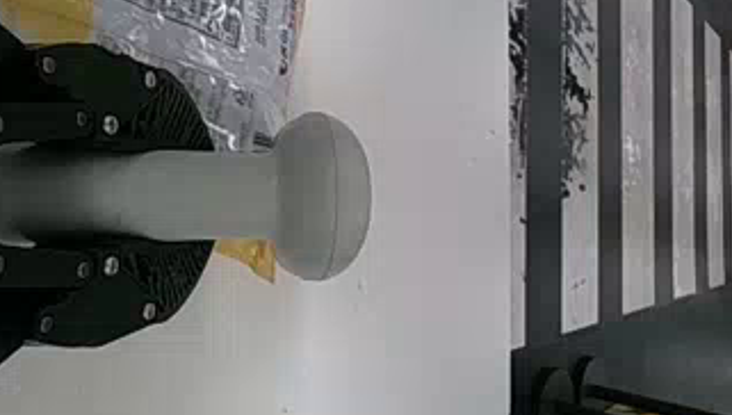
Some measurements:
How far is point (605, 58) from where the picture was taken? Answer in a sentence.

The range from the camera to point (605, 58) is 261.8 cm.

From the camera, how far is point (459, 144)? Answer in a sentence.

Point (459, 144) sits 46.7 cm from the camera.

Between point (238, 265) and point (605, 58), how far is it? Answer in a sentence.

The distance separating point (605, 58) and point (238, 265) is roughly 280.7 cm.

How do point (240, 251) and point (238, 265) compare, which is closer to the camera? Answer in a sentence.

Between point (238, 265) and point (240, 251), the nearer to the camera turns out to be point (240, 251).

